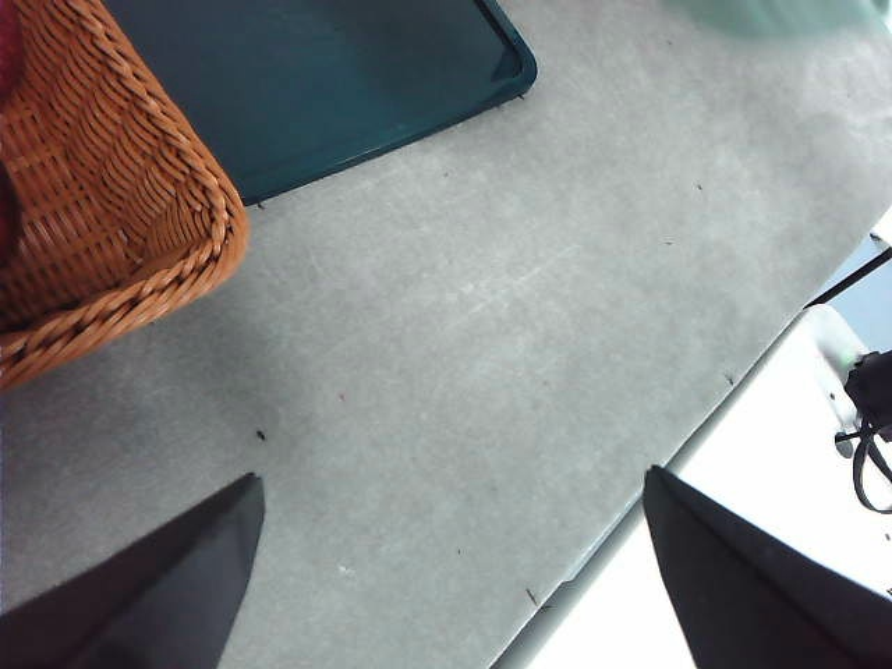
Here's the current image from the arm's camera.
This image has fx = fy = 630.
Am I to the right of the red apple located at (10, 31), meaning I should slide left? Yes
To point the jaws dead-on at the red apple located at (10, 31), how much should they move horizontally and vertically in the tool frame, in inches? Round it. Left: 7 in; up: 4 in
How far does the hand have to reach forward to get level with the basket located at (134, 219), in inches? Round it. 7 in
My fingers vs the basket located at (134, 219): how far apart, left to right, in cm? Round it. Left: 14 cm
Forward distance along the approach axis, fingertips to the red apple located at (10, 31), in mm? 169 mm
